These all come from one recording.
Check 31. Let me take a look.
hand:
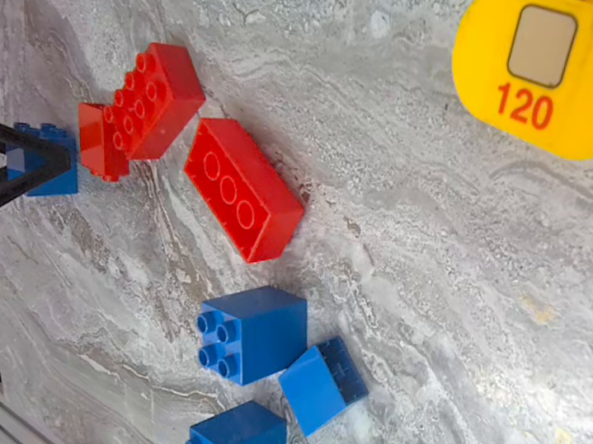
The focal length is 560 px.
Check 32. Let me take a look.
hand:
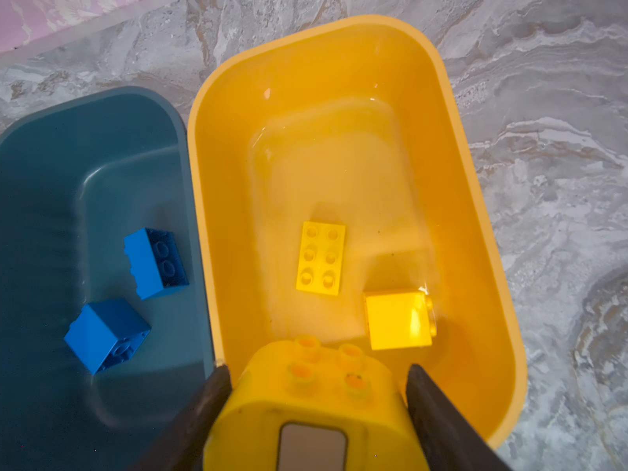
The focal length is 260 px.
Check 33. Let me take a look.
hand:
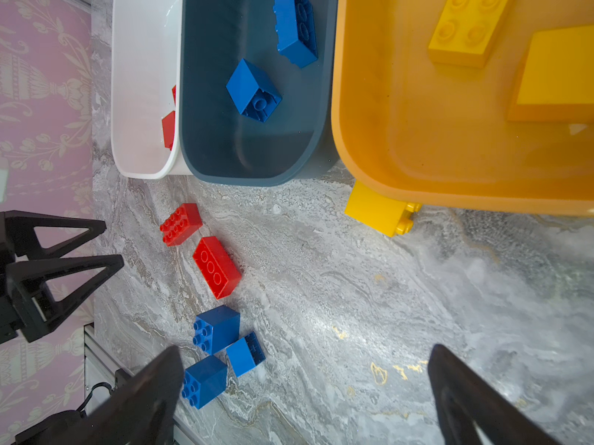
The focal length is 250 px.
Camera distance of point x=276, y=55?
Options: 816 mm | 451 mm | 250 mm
250 mm
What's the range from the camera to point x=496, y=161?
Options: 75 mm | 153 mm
153 mm
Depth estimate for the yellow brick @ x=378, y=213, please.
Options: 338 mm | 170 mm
170 mm
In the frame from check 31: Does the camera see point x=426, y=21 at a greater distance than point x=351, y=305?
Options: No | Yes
No
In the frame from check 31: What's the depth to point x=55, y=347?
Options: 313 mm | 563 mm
563 mm
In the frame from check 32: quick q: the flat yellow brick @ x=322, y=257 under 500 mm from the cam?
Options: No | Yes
Yes
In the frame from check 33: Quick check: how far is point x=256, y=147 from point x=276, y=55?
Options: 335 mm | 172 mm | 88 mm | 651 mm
88 mm
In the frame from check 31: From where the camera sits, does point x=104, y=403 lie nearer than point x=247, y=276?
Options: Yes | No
No
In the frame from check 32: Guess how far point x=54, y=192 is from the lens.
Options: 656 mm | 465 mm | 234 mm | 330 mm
234 mm
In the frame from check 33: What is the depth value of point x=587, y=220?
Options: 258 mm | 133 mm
133 mm
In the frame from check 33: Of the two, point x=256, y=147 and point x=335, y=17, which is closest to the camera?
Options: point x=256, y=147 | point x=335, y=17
point x=335, y=17
